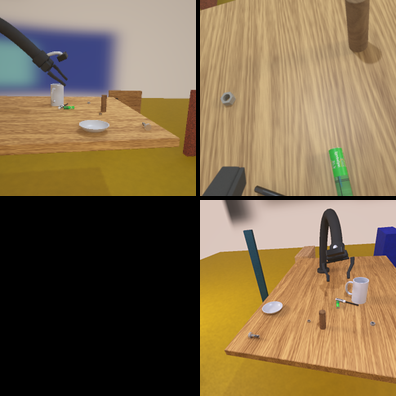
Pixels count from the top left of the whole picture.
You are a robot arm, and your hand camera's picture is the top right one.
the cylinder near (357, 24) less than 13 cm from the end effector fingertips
no

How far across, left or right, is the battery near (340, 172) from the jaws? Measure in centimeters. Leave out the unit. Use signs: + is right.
2

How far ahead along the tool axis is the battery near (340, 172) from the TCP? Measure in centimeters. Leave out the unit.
9

